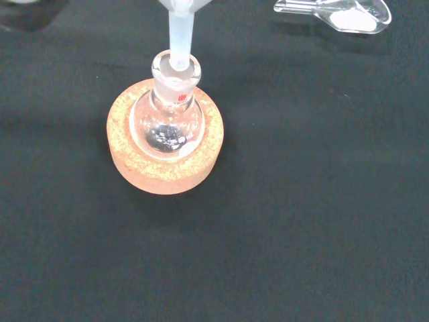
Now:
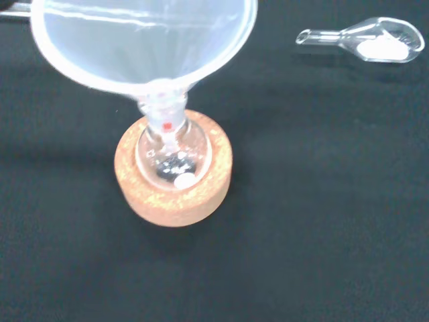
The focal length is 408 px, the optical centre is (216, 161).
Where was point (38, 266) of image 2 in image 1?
[32, 238]
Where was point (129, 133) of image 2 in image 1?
[118, 103]
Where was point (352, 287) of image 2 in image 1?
[331, 243]
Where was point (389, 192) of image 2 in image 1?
[360, 157]
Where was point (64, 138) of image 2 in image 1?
[45, 106]
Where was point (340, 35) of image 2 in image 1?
[316, 5]
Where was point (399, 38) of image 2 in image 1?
[368, 10]
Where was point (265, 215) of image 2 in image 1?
[252, 181]
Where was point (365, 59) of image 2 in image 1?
[338, 29]
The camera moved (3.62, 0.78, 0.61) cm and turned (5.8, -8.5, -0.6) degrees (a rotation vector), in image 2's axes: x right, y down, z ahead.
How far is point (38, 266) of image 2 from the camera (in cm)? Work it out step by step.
In image 1: (32, 238)
Lens distortion: small
Without the rotation = (32, 238) rotated by (-5.8, 8.5, 0.6) degrees = (96, 275)
Parallax in x = 96 - 38 = 58 px
Pixels from centre = 96 - 216 = -120 px
Depth = (focal length * move right - pixels from centre * move ahead) / parallax = (408 * 3.62 - (-120) * 0.61) / 58 = (1476.96 - (-73.2)) / 58 = 1550.16 / 58 = 26.7 cm
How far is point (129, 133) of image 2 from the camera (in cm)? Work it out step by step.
In image 1: (118, 103)
Lens distortion: small
Without the rotation = (118, 103) rotated by (-5.8, 8.5, 0.6) degrees = (181, 145)
Parallax in x = 181 - 129 = 52 px
Pixels from centre = 181 - 216 = -35 px
Depth = (focal length * move right - pixels from centre * move ahead) / parallax = (408 * 3.62 - (-35) * 0.61) / 52 = (1476.96 - (-21.35)) / 52 = 1498.31 / 52 = 28.8 cm
